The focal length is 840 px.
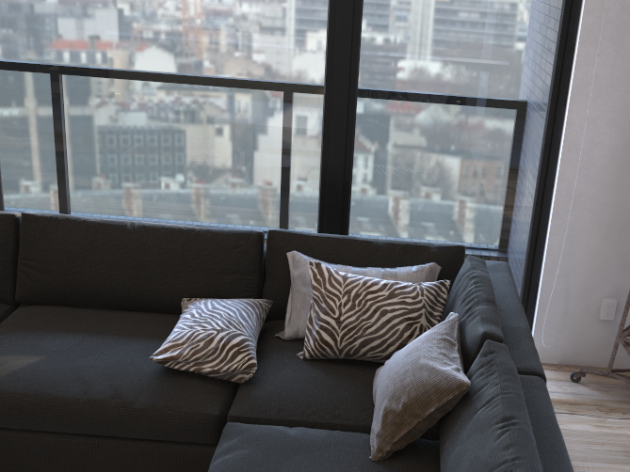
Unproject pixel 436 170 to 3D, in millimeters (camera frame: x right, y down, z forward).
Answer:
(535, -288, 3659)

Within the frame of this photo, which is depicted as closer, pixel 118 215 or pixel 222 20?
pixel 222 20

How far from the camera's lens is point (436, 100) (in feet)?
11.7

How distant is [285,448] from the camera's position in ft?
7.98

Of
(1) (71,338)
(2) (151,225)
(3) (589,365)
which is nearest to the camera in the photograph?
(1) (71,338)

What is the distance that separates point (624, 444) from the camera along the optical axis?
318cm

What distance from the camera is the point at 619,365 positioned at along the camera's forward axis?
3781 mm

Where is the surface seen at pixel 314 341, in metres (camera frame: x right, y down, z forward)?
(0.00, 0.37, 2.92)

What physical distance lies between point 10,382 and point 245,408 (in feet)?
2.52

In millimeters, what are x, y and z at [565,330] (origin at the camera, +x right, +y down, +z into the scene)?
(1149, 434, 3751)

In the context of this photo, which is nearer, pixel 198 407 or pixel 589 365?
pixel 198 407

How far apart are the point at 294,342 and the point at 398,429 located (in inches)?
29.9

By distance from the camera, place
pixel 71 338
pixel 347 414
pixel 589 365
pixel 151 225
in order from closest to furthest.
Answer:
pixel 347 414
pixel 71 338
pixel 151 225
pixel 589 365

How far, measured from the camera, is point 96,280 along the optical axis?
3288 mm

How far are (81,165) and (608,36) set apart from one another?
91.6 inches

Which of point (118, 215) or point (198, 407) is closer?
point (198, 407)

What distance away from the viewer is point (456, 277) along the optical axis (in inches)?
121

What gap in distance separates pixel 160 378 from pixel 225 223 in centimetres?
117

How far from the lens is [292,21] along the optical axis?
11.5 feet

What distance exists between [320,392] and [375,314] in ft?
1.12

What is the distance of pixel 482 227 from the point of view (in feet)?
12.2

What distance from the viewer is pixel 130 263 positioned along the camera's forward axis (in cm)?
328

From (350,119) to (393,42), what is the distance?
37 centimetres
